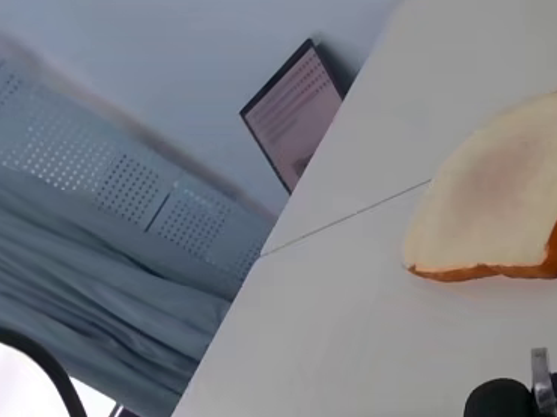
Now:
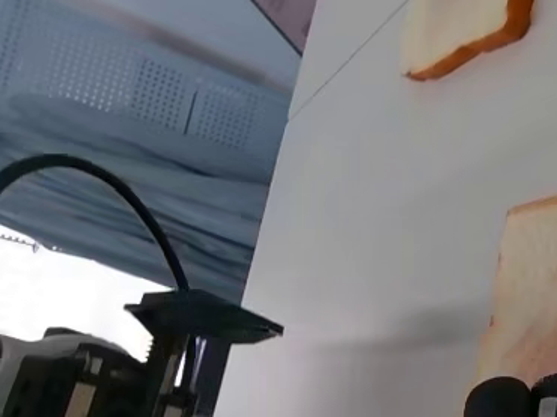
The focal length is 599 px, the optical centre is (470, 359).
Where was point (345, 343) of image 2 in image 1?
out of view
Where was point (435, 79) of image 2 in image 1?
[443, 282]
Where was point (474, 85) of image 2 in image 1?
[491, 307]
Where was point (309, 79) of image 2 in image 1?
[293, 223]
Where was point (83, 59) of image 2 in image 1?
[61, 142]
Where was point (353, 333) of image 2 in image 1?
out of view
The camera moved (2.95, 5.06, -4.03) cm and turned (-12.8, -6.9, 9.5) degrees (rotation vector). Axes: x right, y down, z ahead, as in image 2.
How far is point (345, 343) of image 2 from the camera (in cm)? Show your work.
Same point in image 1: out of view, so can't triangulate
Depth by eye ≈ 36.5 cm
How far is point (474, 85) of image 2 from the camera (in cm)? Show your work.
Same point in image 1: (491, 307)
Lens distortion: small
Corrected for the turn = (491, 307) rotated by (12.8, 6.9, -9.5) degrees = (546, 157)
Disparity in x = 546 - 474 = 72 px
Pixels from centre = 546 - 470 = 76 px
Depth = (focal length × move right - pixels from centre × move ahead) / disparity = (599 × 2.95 - 76 × (-4.03)) / 72 = (1767.05 - (-306.28)) / 72 = 2073.33 / 72 = 28.8 cm
